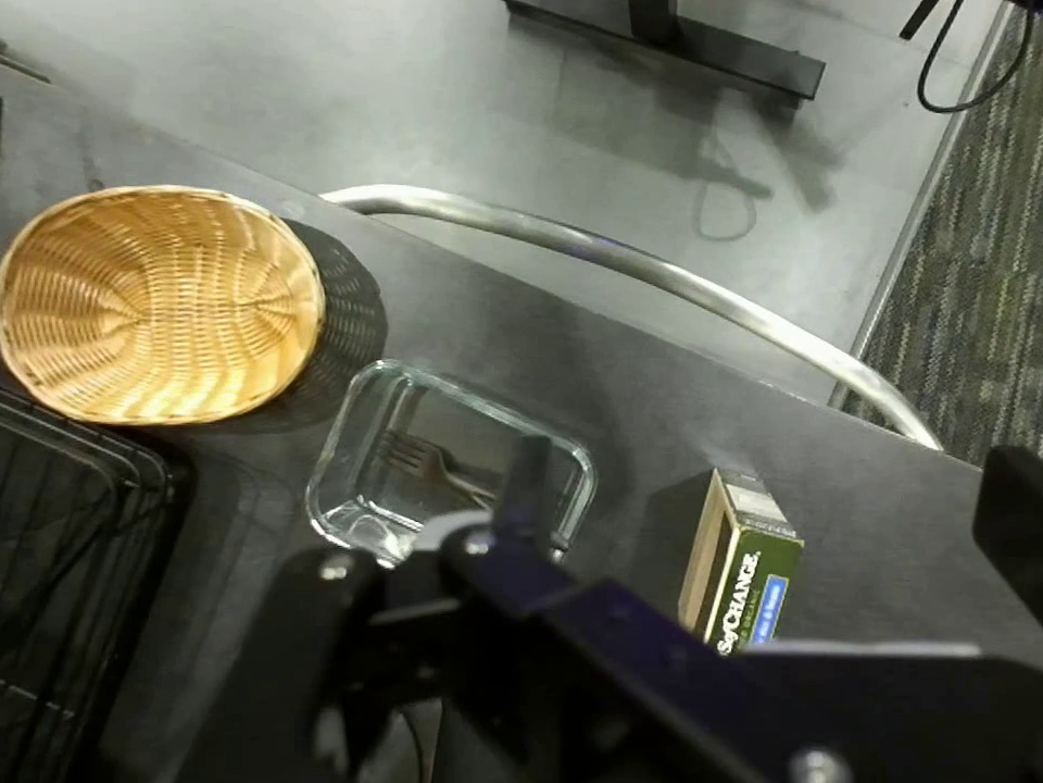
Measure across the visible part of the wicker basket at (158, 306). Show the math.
Physical size ~ 16.1 cm
Edge pixels: (158, 186), (158, 425)
Apparent size = 425 - 186 = 239 px
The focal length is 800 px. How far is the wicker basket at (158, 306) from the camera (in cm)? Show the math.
Depth = focal length * physical size / apparent size = 800 * 16.1 / 239 = 53.9 cm
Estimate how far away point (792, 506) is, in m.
0.58
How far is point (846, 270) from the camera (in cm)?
145.6
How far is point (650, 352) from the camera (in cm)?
57.6
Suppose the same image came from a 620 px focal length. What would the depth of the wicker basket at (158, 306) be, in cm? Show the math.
Depth = focal length * physical size / apparent size = 620 * 16.1 / 239 = 41.8 cm
